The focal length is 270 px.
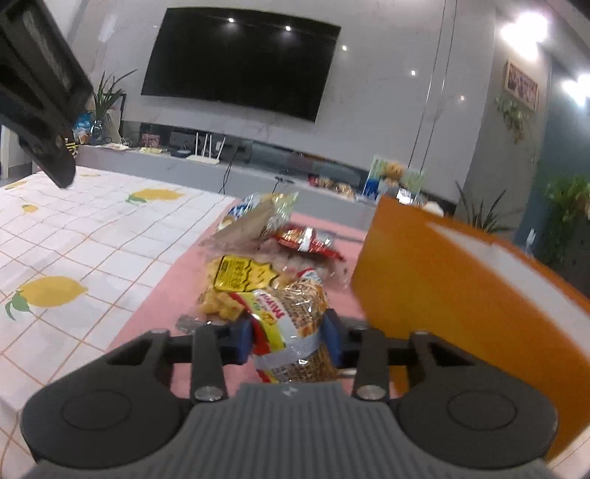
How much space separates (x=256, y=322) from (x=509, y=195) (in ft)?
7.80

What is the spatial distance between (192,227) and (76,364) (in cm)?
26.1

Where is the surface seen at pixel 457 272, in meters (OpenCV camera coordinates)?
(0.101, 0.015, 0.147)

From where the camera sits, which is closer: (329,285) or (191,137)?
(329,285)

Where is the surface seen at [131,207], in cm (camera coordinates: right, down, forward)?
(-24.4, -6.2, 37.1)

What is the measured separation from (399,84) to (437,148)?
0.49 m

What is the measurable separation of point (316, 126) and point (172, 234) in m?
1.50

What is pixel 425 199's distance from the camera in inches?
65.74

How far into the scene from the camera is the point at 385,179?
5.350ft

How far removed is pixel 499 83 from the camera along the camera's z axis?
4.474 feet

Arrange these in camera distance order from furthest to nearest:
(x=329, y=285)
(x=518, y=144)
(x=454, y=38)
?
(x=518, y=144)
(x=454, y=38)
(x=329, y=285)

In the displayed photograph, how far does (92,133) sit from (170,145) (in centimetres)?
61.0

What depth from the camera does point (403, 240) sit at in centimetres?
22.6

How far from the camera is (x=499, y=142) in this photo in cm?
153.5

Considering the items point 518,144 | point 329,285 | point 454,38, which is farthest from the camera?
point 518,144

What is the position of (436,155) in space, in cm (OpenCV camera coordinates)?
(98.7, -62.8, 162.2)

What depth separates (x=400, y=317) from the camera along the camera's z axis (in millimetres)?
197

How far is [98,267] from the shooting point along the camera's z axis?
8.59 inches

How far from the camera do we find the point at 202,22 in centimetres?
124.7

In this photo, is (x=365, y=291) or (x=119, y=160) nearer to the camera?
(x=365, y=291)

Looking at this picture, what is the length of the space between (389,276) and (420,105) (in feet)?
5.77

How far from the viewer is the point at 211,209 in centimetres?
45.0
